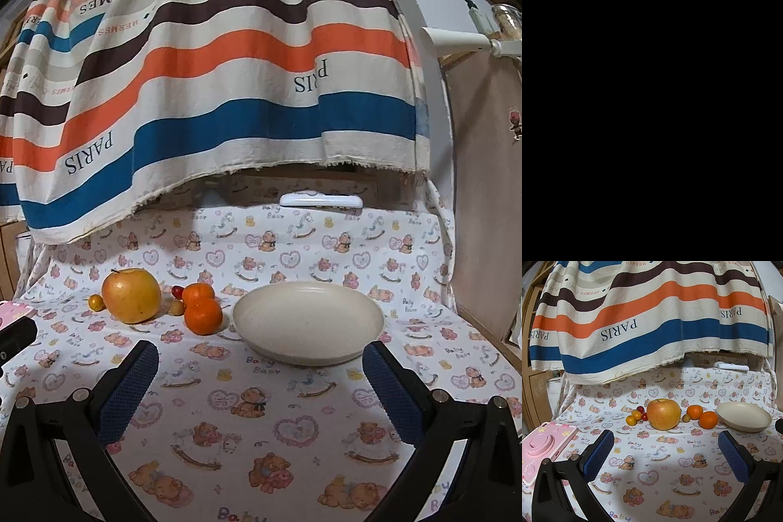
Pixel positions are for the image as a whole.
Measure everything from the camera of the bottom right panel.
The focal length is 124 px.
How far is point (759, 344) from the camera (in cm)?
33.9
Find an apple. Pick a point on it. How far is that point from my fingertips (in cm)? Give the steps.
Where the fingertips would meet: at (664, 427), depth ≈ 13.1 cm
Apple: at (663, 414), depth ≈ 28.5 cm
Forward = object depth - fingertip depth = 28.5 - 13.1 = 15.4 cm
Right of the fingertips ≈ -0.3 cm
Down from the fingertips ≈ 1.1 cm
Straight-line distance = √(forward² + right² + down²) = √(15.4² + (-0.3)² + 1.1²) = 15.4 cm
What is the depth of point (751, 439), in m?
0.236
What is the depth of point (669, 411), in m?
0.289
